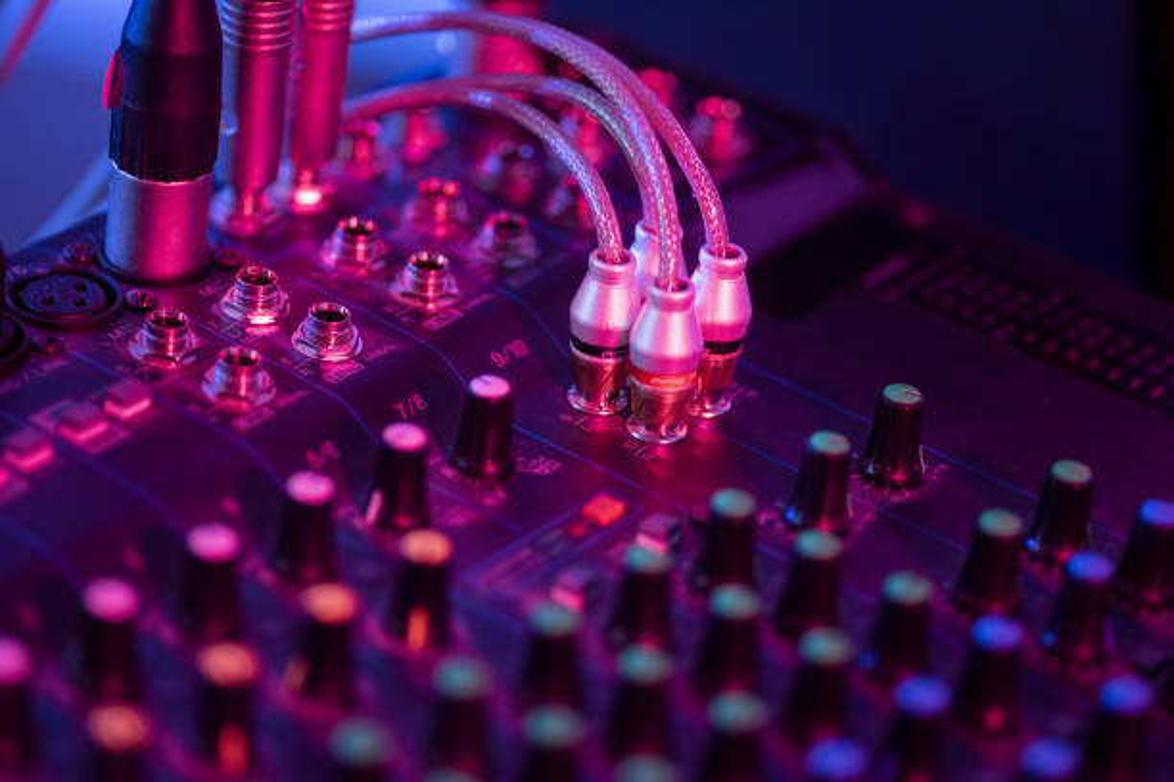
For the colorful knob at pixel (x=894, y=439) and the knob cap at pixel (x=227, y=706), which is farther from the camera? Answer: colorful knob
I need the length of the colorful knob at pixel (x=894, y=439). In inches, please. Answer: 0.7
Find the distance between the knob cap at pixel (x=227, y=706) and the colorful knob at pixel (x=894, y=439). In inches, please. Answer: 5.3
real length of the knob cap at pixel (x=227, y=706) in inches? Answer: 0.7
